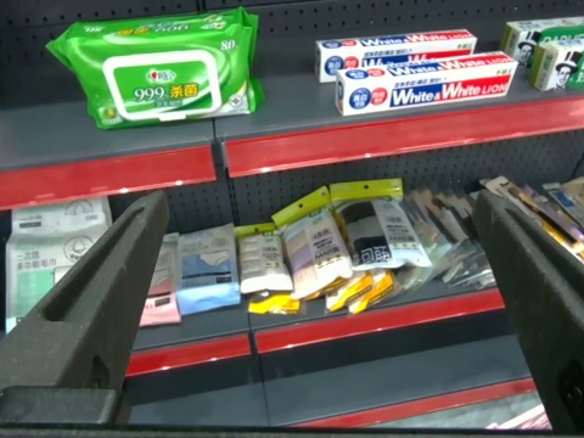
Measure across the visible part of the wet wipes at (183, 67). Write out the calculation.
Physical size ≈ 18.1 cm
Edges: (77, 77), (250, 61)
Apparent size = √((250 - 77)² + (77 - 61)²) = 174 px
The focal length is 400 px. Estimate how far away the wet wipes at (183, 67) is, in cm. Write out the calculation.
Depth = focal length · physical size / apparent size = 400 · 18.1 / 174 = 41.6 cm
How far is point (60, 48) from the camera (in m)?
0.406
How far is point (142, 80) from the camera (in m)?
0.421
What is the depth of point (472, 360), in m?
1.018
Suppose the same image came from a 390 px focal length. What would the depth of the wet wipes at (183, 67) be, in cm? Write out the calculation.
Depth = focal length · physical size / apparent size = 390 · 18.1 / 174 = 40.6 cm
